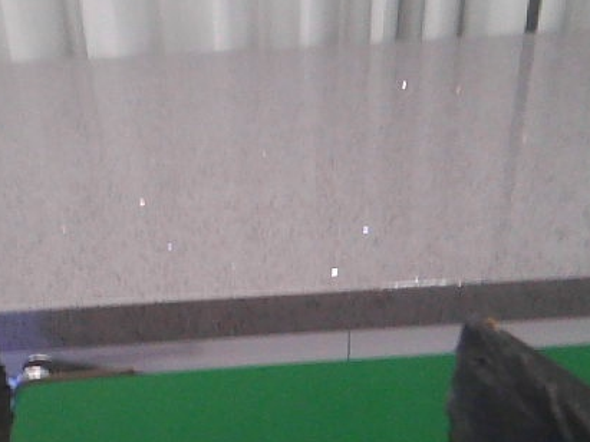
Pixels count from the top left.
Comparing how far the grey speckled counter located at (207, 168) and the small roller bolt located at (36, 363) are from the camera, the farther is the grey speckled counter.
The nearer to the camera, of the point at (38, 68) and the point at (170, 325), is the point at (170, 325).
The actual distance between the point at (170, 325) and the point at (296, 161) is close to 26cm.
